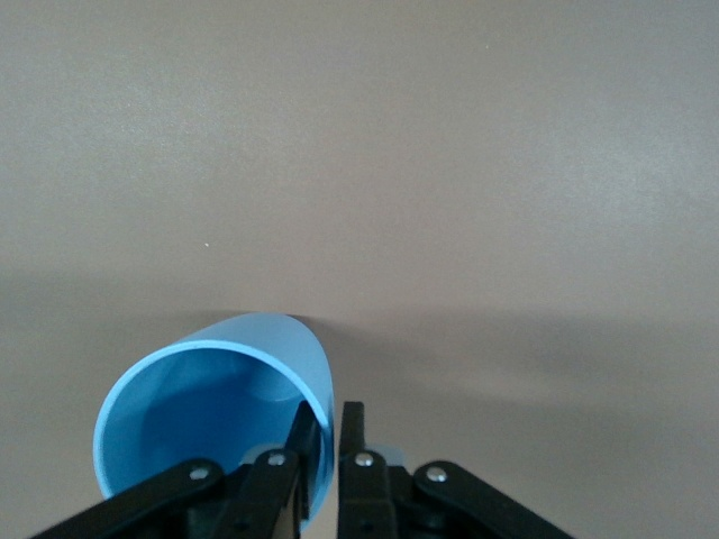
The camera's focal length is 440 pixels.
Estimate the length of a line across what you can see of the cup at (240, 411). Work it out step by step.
Physical size ~ 7.2 cm
Endpoints: (108, 395), (332, 422)
Apparent size = sqrt((332 - 108)**2 + (422 - 395)**2) = 226 px
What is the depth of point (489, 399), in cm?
24.8
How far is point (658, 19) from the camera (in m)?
0.225
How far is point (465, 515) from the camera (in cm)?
9.5
